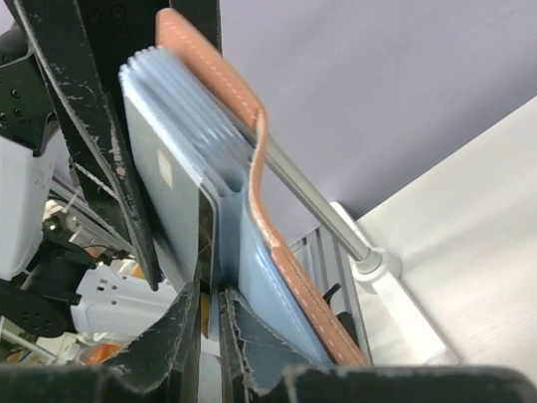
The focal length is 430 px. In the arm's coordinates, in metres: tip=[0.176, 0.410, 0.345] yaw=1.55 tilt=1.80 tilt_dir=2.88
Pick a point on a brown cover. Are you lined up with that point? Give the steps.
Brown cover: pixel (179, 37)
Spot straight below the gripper: (209, 288)
Gap right in the picture ≈ 0.050 m, ignoring height (the point only appears left of the landing spot because of the viewpoint)
Gap up in the picture ≈ 0.026 m
Picture right, in the arm's axes = (cos(yaw), sin(yaw)) = (cos(1.55), sin(1.55)) = (0.021, 1.000)
Picture up, in the arm's axes = (-sin(yaw), cos(yaw)) = (-1.000, 0.021)
Move = gap right × picture right + gap up × picture up = 0.050 × (0.021, 1.000) + 0.026 × (-1.000, 0.021) = (-0.025, 0.051) m
New position = tip + move = (0.176, 0.410) + (-0.025, 0.051) = (0.151, 0.461) m
Distance to move = √((-0.025)² + 0.051²) = 0.057 m
Lined up (within 0.02 m)? 0.057 ≥ 0.02, so no
